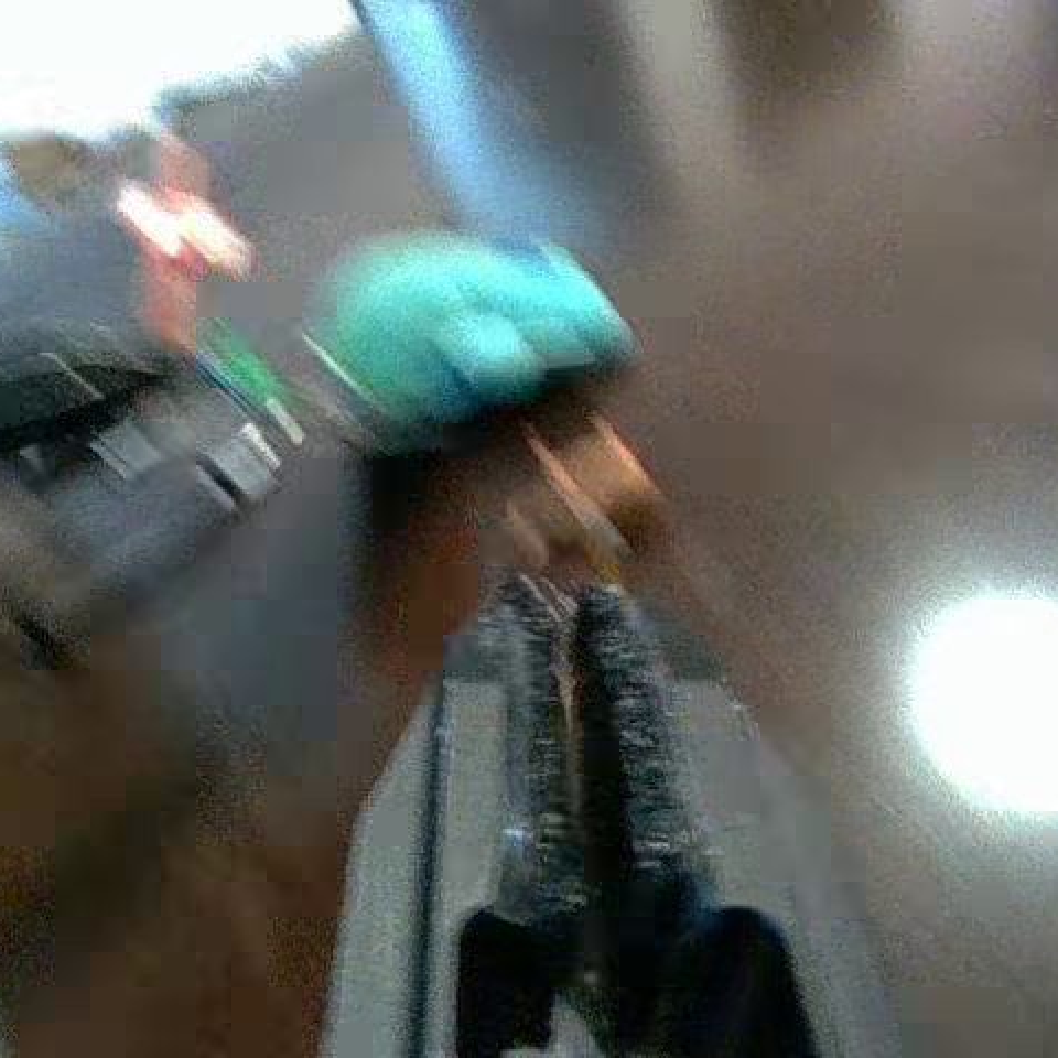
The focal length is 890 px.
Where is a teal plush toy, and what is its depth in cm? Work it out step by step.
Position in the image: (441, 329)
Opposite edges: (331, 373), (581, 267)
Size in the image = √((581 − 331)² + (373 − 267)²) = 272 px
Physical size ≈ 8.3 cm
Distance = focal length × physical size ÷ size in the image = 890 × 8.3 ÷ 272 = 27.2 cm
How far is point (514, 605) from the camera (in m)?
0.096
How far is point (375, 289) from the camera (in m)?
0.267
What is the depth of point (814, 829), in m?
0.070
